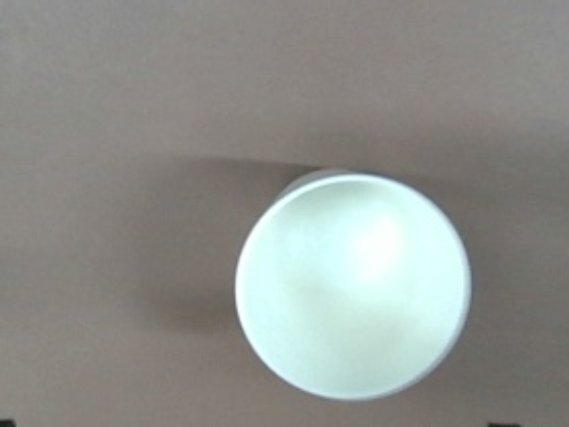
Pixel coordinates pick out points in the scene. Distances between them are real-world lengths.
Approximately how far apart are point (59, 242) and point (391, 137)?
14.8 cm

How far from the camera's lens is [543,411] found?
36.7cm

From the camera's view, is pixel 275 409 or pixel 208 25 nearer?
pixel 208 25

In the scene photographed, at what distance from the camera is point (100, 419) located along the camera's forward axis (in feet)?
1.165

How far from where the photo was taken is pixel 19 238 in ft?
1.102

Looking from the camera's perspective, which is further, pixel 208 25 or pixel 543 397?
pixel 543 397

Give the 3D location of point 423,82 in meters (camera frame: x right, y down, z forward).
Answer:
(0.059, -0.056, 0.332)

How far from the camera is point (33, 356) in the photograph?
1.139 ft

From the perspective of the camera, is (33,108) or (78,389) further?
(78,389)

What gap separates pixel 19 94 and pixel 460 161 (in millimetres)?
188

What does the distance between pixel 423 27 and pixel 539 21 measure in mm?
50

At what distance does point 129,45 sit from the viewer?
322 millimetres

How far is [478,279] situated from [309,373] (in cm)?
10.9

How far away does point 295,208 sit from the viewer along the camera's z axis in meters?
0.323

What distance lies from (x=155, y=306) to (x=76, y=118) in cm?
8.7

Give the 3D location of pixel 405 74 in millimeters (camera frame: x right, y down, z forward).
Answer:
(51, -59, 330)

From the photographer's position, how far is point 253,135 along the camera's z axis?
33.2 centimetres

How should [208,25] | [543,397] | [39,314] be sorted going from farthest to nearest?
1. [543,397]
2. [39,314]
3. [208,25]

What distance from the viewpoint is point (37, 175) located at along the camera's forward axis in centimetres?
33.1

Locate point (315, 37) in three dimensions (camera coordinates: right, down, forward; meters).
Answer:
(0.013, -0.074, 0.325)

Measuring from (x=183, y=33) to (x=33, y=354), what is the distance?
153 mm

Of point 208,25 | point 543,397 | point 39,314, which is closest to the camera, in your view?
point 208,25

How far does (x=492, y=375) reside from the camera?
1.187 feet
